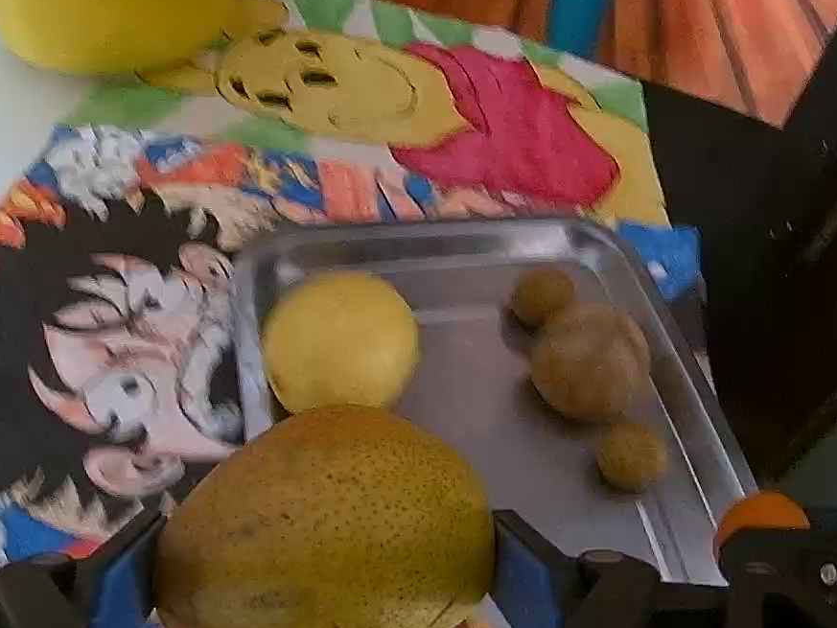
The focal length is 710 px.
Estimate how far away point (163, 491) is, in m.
0.256
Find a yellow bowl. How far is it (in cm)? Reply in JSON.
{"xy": [77, 18], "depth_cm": 36.4}
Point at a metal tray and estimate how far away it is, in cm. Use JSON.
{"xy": [454, 269], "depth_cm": 34.5}
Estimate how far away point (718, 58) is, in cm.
72.3
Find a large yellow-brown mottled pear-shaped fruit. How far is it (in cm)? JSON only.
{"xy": [343, 537], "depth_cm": 12.0}
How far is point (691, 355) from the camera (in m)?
0.304
